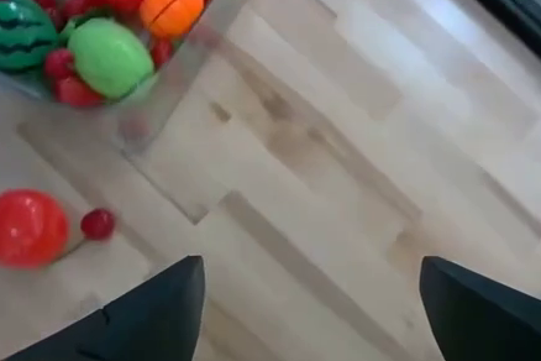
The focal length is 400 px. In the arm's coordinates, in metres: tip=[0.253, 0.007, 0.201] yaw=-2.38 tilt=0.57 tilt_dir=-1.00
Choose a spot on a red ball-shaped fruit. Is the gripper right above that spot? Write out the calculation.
Red ball-shaped fruit: pixel (22, 223)
Where the gripper would land: (267, 282)
Gap right in the picture ≈ -0.164 m
Gap up in the picture ≈ 0.037 m
Picture right, in the arm's axes = (cos(yaw), sin(yaw)) = (cos(-2.38), sin(-2.38)) = (-0.724, -0.690)
Picture up, in the arm's axes = (-sin(yaw), cos(yaw)) = (0.690, -0.724)
Move = gap right × picture right + gap up × picture up = -0.164 × (-0.724, -0.690) + 0.037 × (0.690, -0.724) = (0.144, 0.086) m
Target = tip + move = (0.253, 0.007) + (0.144, 0.086) = (0.397, 0.093) m
Length of the move = √(0.144² + 0.086²) = 0.168 m
Lined up (within 0.02 m)? 0.168 ≥ 0.02, so no
